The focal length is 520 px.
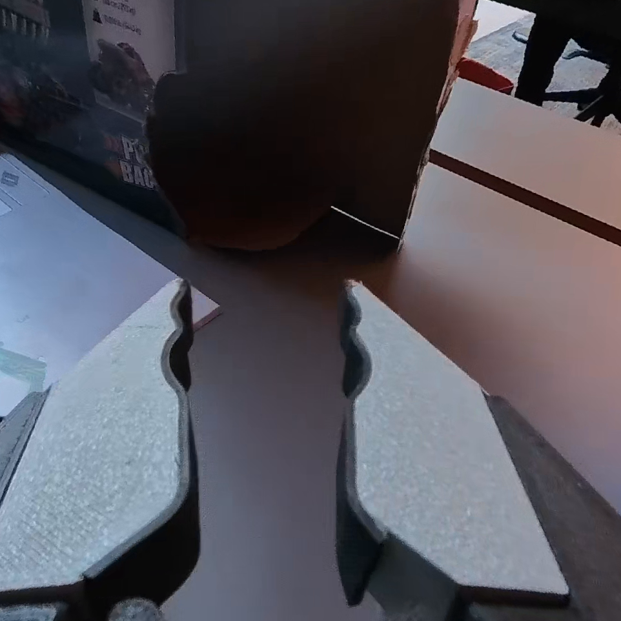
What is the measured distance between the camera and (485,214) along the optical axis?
1.152 feet

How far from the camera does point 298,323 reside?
9.92 inches

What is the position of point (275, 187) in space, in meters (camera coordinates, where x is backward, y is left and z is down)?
(-0.285, 0.022, -0.065)

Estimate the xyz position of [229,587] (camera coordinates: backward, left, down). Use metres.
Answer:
(-0.161, 0.027, 0.090)

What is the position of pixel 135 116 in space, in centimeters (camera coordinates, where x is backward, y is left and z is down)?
(-25.0, 8.7, -9.3)

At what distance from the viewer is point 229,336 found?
0.783 feet

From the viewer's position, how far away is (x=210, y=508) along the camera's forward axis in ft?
0.583

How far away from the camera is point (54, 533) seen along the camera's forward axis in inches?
2.53

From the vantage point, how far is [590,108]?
2.291 m

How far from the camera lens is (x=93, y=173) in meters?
0.294

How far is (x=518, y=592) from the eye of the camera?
6.3 centimetres

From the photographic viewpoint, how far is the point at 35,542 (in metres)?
0.063
